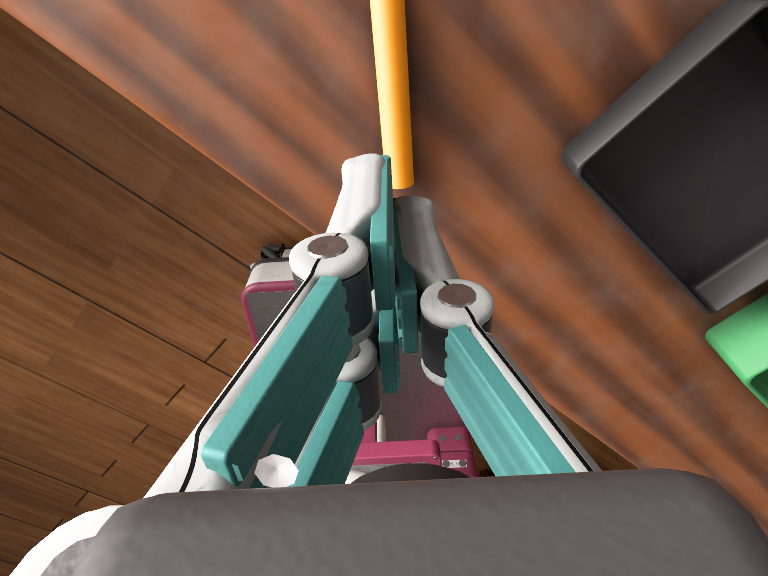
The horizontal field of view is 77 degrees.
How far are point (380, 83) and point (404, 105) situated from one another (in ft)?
0.06

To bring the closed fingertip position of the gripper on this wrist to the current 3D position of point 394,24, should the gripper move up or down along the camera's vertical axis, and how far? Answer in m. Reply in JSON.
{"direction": "up", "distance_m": 0.139}

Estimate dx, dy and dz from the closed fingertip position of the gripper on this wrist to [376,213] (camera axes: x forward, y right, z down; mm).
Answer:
(-30, -4, -6)

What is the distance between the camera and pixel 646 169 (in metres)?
0.34

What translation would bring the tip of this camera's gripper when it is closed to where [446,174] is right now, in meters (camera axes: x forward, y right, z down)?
(0.209, 0.042, -0.071)

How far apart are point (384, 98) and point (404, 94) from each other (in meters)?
0.01

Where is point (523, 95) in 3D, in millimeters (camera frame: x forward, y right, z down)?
(312, 91, -125)

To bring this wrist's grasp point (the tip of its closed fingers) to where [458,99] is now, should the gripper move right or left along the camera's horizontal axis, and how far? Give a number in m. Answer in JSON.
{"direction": "right", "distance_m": 0.046}

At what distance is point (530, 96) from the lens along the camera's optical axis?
1.024 feet

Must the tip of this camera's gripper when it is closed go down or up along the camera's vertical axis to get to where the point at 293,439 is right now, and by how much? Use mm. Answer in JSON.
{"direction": "down", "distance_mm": 33}

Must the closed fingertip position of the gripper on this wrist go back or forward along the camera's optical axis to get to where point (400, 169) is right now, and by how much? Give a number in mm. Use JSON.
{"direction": "forward", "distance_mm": 187}

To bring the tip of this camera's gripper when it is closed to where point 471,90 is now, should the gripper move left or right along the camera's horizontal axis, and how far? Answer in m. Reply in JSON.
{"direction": "right", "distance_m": 0.054}

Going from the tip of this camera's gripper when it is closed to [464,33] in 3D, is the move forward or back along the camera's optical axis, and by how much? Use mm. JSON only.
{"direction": "forward", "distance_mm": 159}

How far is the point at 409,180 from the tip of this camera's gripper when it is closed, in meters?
0.20

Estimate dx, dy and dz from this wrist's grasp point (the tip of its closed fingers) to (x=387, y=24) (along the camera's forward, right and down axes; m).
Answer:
(0.138, -0.001, -0.138)

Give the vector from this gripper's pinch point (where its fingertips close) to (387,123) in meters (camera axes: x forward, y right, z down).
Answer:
(0.171, 0.000, -0.094)

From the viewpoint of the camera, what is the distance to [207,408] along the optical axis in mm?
1621

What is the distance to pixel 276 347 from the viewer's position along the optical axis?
0.07 m

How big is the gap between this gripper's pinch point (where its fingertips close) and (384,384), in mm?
37

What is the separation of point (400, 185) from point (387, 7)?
10.5 cm
